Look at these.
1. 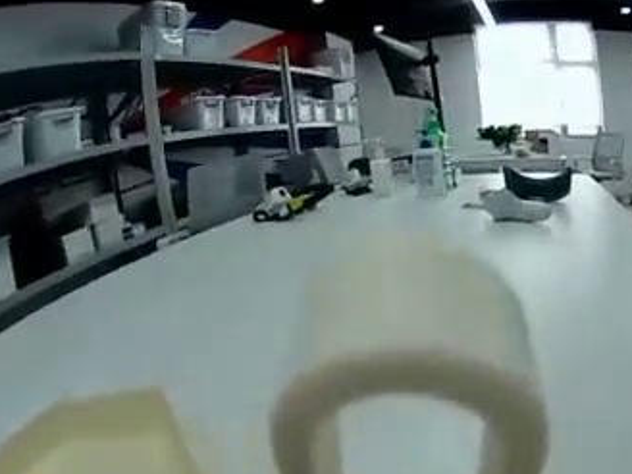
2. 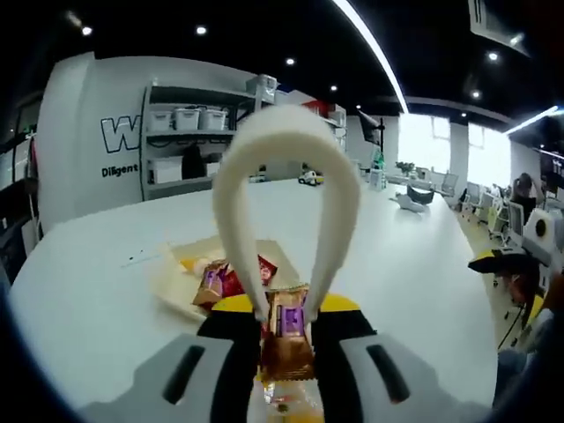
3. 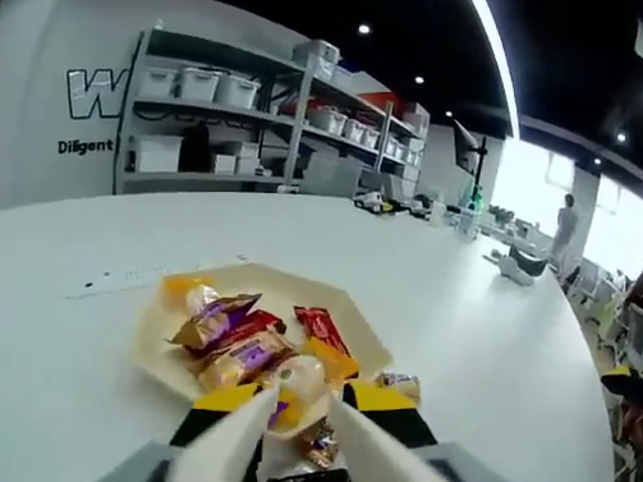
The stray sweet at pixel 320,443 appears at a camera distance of 13 centimeters.
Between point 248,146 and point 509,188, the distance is 484 centimeters.
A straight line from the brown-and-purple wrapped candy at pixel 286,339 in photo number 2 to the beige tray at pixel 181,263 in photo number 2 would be 25 centimeters long.
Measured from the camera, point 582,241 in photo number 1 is 50 centimeters away.
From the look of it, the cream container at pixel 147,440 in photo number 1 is 23 centimeters from the camera.
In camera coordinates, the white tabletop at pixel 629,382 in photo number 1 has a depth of 19 centimeters.
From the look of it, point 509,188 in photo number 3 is 433 centimeters from the camera.
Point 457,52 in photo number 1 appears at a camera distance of 517 centimeters.
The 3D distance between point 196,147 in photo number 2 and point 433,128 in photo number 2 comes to 586 centimeters.
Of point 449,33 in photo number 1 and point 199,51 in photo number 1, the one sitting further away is point 449,33 in photo number 1.
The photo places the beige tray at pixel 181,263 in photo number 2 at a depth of 26 centimeters.
